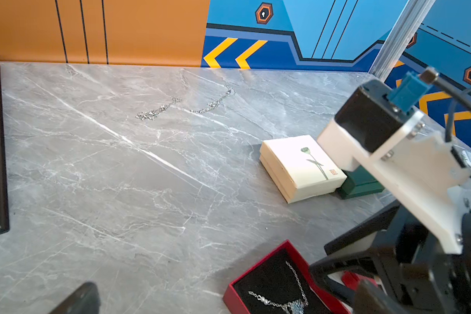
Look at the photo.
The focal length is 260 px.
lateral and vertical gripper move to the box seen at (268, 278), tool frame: 0.039 m right; 0.130 m down
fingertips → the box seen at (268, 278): 0.173 m
